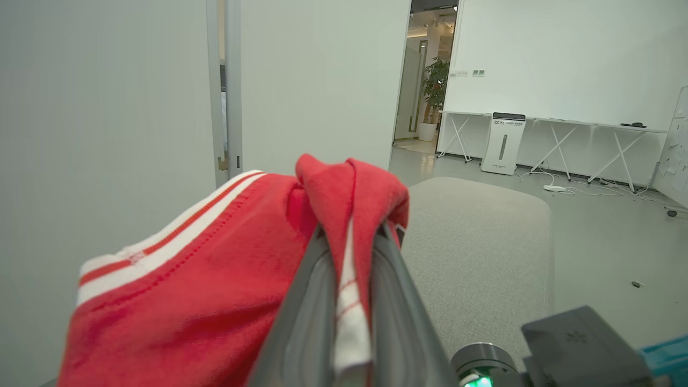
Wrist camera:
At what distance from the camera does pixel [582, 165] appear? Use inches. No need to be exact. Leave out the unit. 109
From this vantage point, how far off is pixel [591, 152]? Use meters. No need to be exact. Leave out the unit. 2.68
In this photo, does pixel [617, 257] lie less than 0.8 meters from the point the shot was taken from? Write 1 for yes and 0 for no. 0
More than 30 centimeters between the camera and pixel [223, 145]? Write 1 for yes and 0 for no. 1
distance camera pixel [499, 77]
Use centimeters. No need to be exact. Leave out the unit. 315
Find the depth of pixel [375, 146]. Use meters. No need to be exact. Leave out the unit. 1.28
